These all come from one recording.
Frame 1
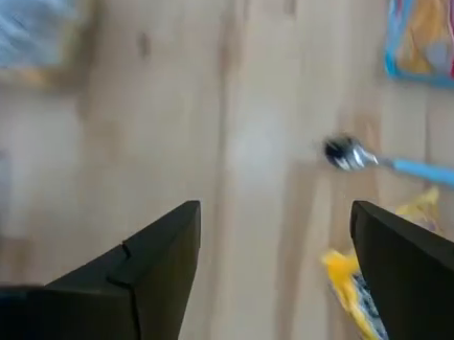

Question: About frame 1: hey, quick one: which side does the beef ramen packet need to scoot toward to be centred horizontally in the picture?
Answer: left

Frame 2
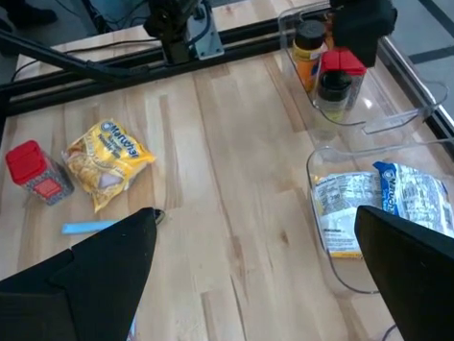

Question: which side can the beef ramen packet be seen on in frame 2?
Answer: left

